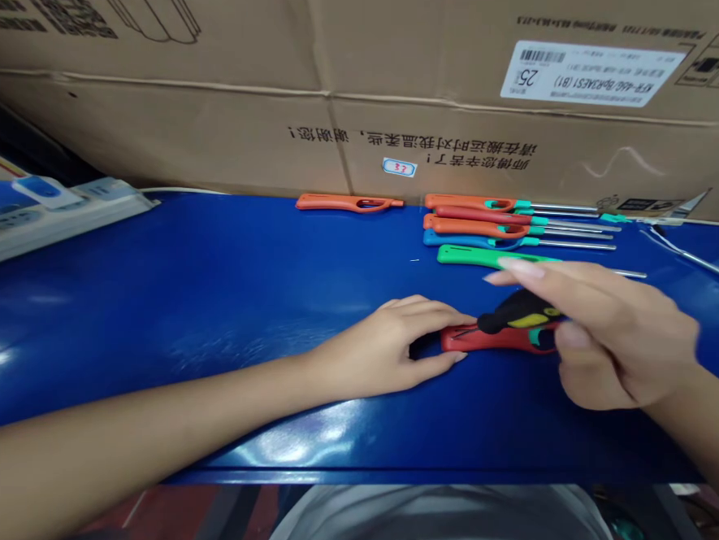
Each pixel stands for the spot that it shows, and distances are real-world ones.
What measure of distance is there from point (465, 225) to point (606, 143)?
19.9cm

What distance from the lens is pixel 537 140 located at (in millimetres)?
254

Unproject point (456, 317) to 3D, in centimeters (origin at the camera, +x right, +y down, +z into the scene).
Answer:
(8.3, 5.5, 21.2)

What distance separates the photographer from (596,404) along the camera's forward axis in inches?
4.04

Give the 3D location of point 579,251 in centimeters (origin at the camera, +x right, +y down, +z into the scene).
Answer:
(30.6, -3.4, 30.3)

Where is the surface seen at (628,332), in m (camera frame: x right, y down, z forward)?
(0.097, 0.031, 0.075)

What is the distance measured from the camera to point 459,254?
303mm

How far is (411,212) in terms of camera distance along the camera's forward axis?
38.2 centimetres

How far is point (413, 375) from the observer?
0.20 meters

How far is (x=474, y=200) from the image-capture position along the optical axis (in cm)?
33.6

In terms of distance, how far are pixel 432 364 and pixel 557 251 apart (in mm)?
268

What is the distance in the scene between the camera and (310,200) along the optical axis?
39.5cm

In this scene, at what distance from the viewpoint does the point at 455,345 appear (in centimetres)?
22.9

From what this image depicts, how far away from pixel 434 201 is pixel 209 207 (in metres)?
0.33

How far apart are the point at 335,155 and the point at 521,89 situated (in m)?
0.22

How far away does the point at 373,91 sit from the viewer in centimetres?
25.7
